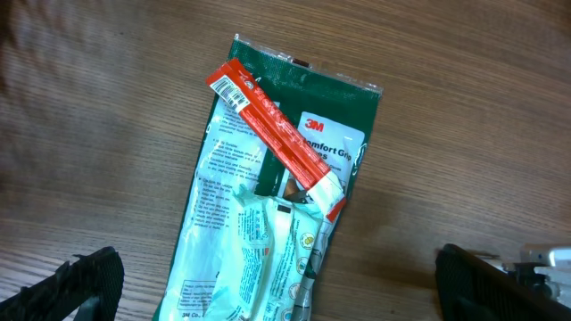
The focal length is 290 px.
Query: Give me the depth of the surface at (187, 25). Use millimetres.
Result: ~250 millimetres
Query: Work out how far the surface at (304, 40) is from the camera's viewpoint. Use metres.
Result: ~0.262 metres
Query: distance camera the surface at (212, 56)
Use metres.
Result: ~0.252 metres
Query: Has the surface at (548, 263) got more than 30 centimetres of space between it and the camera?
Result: no
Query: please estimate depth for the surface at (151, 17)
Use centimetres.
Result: ~24.6 centimetres
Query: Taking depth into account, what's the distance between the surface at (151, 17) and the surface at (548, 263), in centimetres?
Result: ~33.1 centimetres
